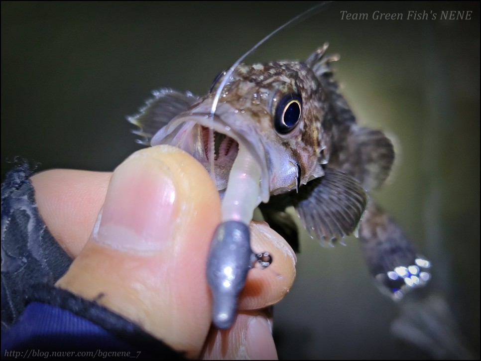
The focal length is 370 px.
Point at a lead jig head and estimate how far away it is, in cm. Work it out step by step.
Location: (230, 268)
Edges: (220, 328), (238, 221)
Size in pixels = √((238 - 220)² + (328 - 221)²) = 109 px
Real size ≈ 1.7 cm
Distance = focal length · real size / size in pixels = 370 · 1.7 / 109 = 5.8 cm
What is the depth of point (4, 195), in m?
0.074
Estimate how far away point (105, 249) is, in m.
0.065
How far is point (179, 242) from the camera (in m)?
0.064
